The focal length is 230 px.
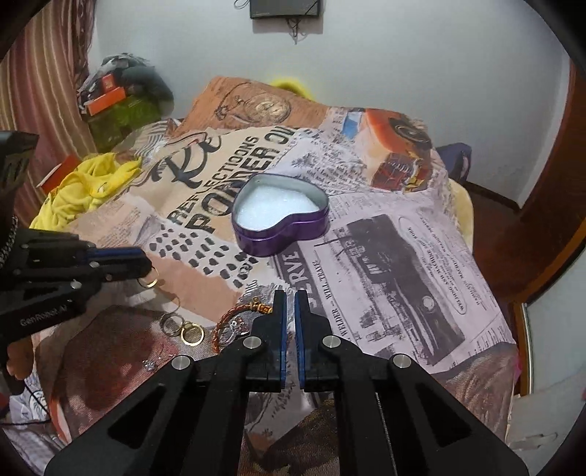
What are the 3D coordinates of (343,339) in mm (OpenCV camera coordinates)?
(22, 37, 79)

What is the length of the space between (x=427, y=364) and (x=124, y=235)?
1.018 feet

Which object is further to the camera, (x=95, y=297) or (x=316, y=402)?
(x=95, y=297)

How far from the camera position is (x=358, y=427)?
0.135ft

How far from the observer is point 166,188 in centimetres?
28.0

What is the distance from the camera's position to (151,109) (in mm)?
1279

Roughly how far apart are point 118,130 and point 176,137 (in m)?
1.105

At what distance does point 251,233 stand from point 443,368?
20.1 cm

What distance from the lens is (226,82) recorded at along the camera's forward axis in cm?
56.8

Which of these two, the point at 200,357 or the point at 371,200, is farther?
the point at 371,200

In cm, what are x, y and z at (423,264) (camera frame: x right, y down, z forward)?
(13.8, 2.2, 19.7)

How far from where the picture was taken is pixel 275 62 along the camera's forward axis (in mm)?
1047

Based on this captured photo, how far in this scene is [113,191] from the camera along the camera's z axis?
438 millimetres

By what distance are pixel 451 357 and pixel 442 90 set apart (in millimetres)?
1496

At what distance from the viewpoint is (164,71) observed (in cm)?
113.3

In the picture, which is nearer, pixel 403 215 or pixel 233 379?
pixel 233 379

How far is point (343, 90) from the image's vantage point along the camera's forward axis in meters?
1.107

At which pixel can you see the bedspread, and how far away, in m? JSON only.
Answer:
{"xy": [385, 238], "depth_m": 0.223}
